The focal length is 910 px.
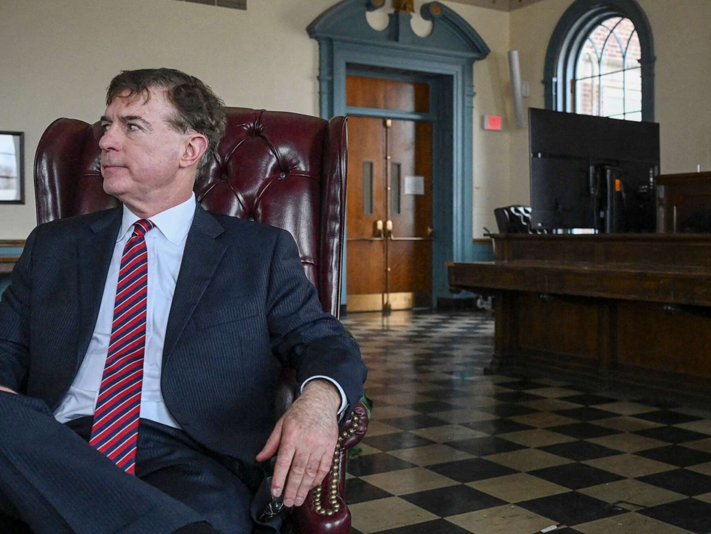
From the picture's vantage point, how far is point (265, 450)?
1434 millimetres

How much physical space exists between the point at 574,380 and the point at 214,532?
445cm

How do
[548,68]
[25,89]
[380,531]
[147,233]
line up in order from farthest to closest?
1. [548,68]
2. [25,89]
3. [380,531]
4. [147,233]

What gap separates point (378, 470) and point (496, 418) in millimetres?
1151

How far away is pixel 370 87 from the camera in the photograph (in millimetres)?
10320

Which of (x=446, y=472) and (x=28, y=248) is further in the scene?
(x=446, y=472)

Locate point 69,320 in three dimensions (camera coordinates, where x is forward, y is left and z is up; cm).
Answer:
(173, 53, -10)

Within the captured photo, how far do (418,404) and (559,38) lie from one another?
631 centimetres

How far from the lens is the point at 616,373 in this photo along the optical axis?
5.16 metres

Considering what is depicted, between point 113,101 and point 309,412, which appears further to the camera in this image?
point 113,101

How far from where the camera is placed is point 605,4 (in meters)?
9.42

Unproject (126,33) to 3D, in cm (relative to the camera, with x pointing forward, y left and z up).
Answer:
(872, 211, 215)

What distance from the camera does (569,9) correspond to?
9822 mm

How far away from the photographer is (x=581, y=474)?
3.45 metres

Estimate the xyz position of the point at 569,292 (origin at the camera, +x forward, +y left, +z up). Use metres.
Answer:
(5.04, -1.20, -0.14)

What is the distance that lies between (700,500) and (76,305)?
2287mm

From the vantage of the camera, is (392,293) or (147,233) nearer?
(147,233)

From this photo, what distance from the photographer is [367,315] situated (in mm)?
10184

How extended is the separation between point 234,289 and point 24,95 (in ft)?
23.8

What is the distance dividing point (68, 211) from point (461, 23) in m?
8.76

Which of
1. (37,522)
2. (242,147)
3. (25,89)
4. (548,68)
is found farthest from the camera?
(548,68)

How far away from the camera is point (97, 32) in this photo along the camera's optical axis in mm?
8594

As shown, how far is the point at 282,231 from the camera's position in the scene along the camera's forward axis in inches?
74.9
